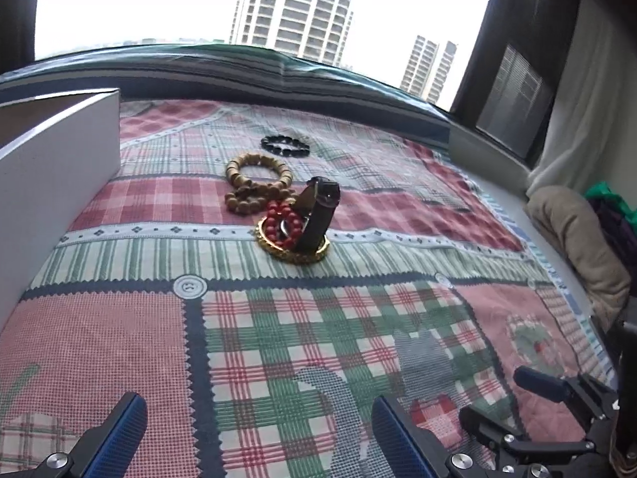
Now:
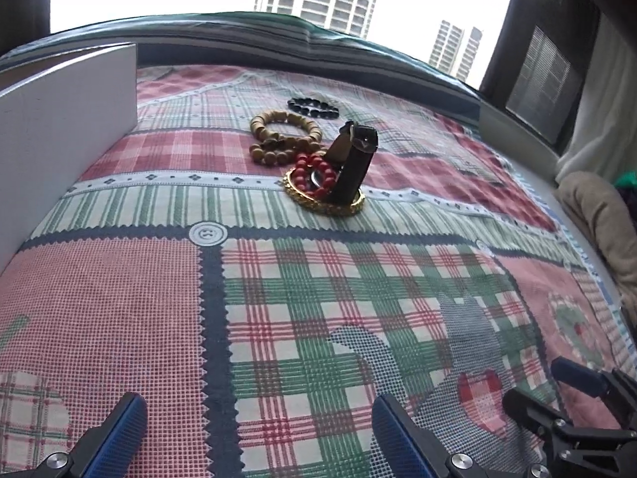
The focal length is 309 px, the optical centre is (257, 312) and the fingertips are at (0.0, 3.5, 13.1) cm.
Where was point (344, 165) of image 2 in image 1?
[310, 216]
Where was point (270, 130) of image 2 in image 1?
[244, 176]
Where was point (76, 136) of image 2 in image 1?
[66, 189]
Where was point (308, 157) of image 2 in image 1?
[278, 206]
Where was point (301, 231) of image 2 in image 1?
[271, 281]
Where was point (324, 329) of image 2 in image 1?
[291, 370]
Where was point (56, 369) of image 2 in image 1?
[69, 410]
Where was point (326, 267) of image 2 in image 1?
[293, 314]
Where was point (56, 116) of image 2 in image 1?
[48, 172]
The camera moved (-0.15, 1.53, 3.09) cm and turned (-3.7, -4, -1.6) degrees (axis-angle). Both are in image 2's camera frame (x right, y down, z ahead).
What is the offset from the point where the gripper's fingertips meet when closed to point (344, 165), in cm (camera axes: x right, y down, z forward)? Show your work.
Same point in image 1: (310, 216)
Lens distortion: too large to triangulate
Depth ≈ 18.6 cm
Right of the camera ≈ 5.9 cm
Down from the camera ≈ -9.9 cm
Offset = (right, down, depth) - fingertips = (5.9, -9.9, 18.6) - (0.0, 3.5, 13.1) = (5.9, -13.4, 5.5) cm
Is that point where the fingertips would close? no
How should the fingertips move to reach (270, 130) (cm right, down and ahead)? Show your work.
Same point in image 1: (244, 176)
Lens distortion: too large to triangulate
Depth ≈ 26.5 cm
Right of the camera ≈ 1.3 cm
Down from the camera ≈ -17.8 cm
Offset = (right, down, depth) - fingertips = (1.3, -17.8, 26.5) - (0.0, 3.5, 13.1) = (1.3, -21.3, 13.4) cm
Is that point where the fingertips would close? no
